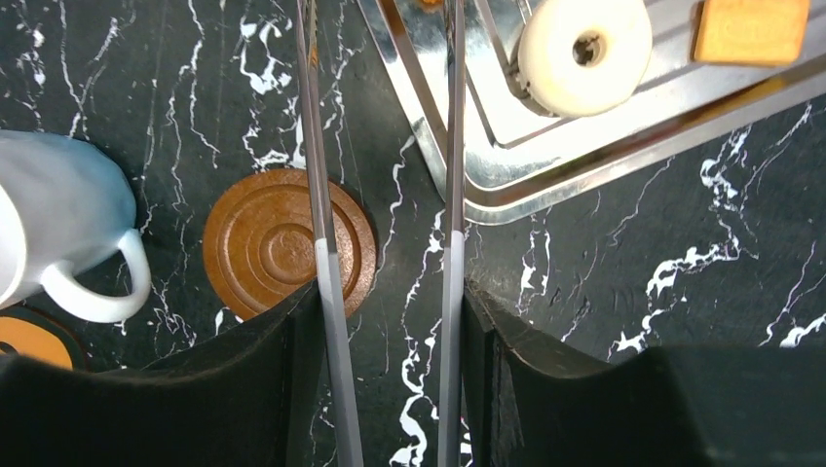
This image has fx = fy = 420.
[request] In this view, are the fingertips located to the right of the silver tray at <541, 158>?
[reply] Nope.
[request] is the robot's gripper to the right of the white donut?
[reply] Nope.
